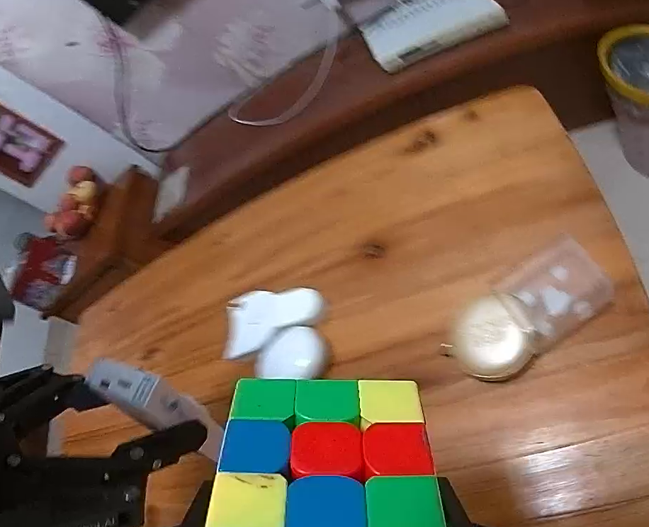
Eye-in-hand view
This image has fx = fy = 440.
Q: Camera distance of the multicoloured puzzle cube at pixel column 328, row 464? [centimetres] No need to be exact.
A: 9 cm.
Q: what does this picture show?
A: A wrist camera view over a wooden table with a colourful puzzle cube close to the camera, a few white and gold items on the tabletop, and a patterned wall behind.
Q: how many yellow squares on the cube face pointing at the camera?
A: two
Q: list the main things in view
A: puzzle cube, wooden table, white items, round gold item, clear packet, bin, cables, black gripper parts
